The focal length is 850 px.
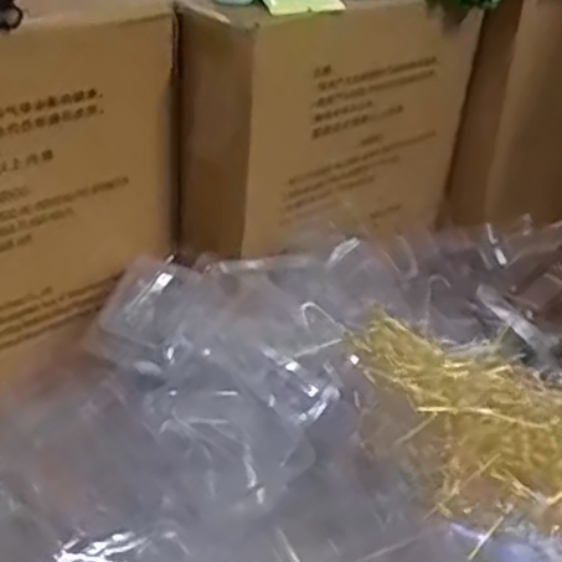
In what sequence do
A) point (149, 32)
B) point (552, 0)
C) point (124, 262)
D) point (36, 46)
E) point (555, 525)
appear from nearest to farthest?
1. point (555, 525)
2. point (36, 46)
3. point (149, 32)
4. point (124, 262)
5. point (552, 0)

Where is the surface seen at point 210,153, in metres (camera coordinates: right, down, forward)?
(-0.053, -0.095, 0.634)

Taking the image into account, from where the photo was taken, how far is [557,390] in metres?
0.49

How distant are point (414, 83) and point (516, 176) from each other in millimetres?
181

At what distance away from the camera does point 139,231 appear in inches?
25.08

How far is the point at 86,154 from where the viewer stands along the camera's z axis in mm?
584

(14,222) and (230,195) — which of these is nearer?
(14,222)

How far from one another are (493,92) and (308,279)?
0.972ft

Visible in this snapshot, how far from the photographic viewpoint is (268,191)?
24.96 inches

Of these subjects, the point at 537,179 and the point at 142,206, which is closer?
the point at 142,206

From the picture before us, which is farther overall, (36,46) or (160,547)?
(36,46)

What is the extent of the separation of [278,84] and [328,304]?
0.16 meters

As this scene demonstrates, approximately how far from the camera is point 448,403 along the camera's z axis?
0.49 m

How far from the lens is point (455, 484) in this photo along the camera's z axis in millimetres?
478

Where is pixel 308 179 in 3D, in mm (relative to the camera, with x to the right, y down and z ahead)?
(21, -79, 669)

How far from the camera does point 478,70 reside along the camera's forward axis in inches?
30.13

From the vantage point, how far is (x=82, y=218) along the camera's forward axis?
599 millimetres

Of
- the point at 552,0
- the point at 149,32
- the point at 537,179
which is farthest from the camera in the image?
the point at 537,179

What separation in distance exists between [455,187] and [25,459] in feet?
1.57

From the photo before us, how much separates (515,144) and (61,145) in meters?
0.45

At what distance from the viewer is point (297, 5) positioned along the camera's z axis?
0.61m

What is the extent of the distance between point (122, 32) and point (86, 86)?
0.142ft

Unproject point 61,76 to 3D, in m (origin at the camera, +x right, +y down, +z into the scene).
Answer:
(-0.141, -0.131, 0.543)
